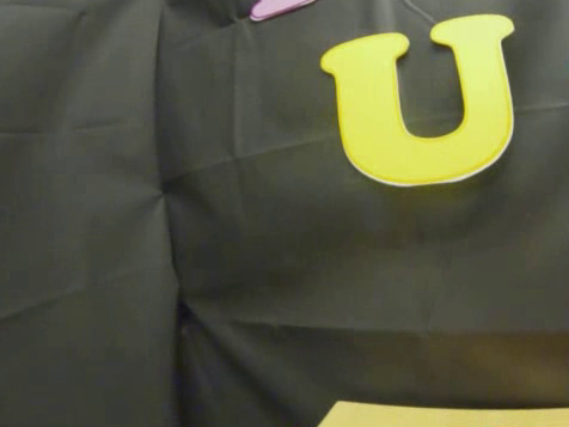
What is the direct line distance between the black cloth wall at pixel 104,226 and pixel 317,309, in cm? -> About 51.1 centimeters.
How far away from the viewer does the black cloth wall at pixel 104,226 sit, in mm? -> About 793 millimeters.
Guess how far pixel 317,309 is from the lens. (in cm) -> About 72.0 centimeters.
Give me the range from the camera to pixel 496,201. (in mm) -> About 553 millimeters.
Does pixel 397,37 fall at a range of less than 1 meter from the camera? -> Yes.
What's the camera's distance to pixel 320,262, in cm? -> About 71.3 centimeters.
